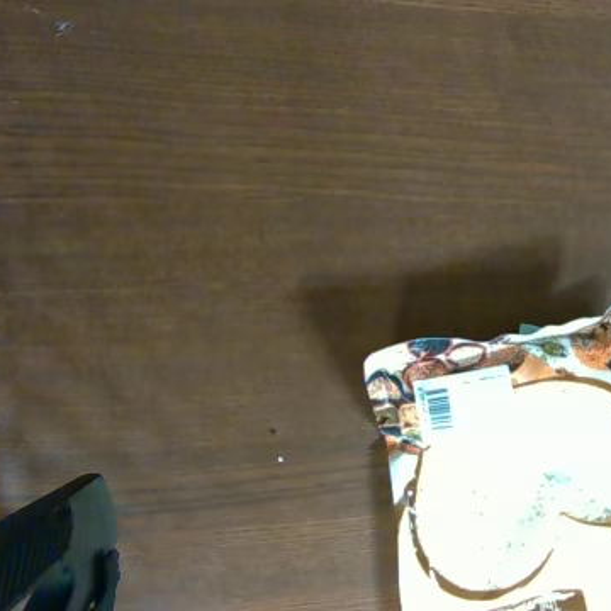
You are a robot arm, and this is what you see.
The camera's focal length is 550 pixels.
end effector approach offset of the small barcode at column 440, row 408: 16 cm
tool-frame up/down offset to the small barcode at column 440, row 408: 10 cm down
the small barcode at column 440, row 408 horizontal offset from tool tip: 3 cm right
